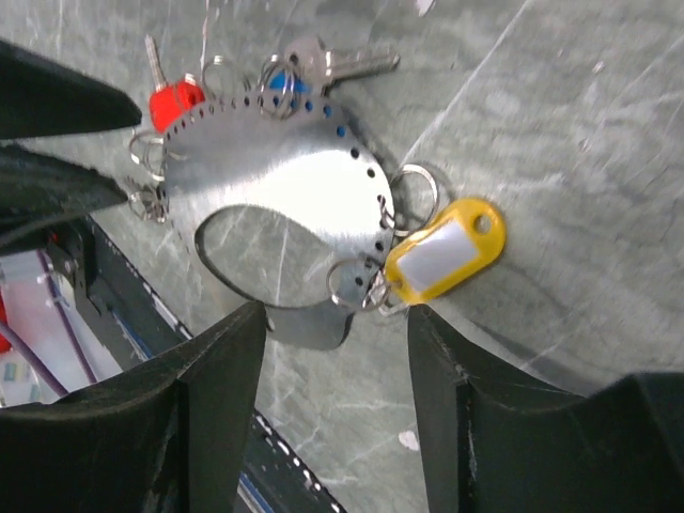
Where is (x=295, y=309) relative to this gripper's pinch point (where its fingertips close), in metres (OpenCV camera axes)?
(-0.020, 0.007, 0.072)

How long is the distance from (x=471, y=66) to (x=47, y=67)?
0.119 metres

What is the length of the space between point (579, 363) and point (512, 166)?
0.198 ft

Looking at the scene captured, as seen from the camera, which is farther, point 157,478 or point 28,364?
point 28,364

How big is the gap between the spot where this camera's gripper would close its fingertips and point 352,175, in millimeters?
51

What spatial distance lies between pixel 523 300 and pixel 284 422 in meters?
0.163

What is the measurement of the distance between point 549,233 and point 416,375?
0.056 metres

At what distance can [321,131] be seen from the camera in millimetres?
173

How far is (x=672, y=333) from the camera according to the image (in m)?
0.113

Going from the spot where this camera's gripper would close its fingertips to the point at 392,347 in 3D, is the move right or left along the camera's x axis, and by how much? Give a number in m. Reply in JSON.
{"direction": "right", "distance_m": 0.022}

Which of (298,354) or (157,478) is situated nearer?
(157,478)

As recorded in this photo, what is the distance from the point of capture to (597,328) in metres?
0.126

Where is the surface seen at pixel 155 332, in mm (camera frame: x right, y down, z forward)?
(-139, 57, 350)

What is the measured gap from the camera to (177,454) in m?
0.074

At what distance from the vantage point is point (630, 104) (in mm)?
108

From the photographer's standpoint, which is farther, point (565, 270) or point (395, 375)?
point (395, 375)

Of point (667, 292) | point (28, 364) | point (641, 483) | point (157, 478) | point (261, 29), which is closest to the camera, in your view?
point (641, 483)

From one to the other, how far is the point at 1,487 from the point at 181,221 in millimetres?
233

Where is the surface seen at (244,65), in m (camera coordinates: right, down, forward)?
(-0.043, -0.084, 0.204)

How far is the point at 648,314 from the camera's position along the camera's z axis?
0.382ft

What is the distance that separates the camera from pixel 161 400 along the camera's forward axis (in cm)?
7.2

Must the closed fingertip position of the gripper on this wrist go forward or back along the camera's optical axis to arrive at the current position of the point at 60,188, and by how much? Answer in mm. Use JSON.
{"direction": "back", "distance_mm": 21}

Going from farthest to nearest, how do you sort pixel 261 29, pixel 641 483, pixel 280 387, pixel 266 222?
pixel 280 387 → pixel 266 222 → pixel 261 29 → pixel 641 483

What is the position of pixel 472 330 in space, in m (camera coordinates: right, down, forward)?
(0.044, 0.025, 0.155)

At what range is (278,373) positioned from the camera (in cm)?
24.5

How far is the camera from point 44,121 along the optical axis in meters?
0.147

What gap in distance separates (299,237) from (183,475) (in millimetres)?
138
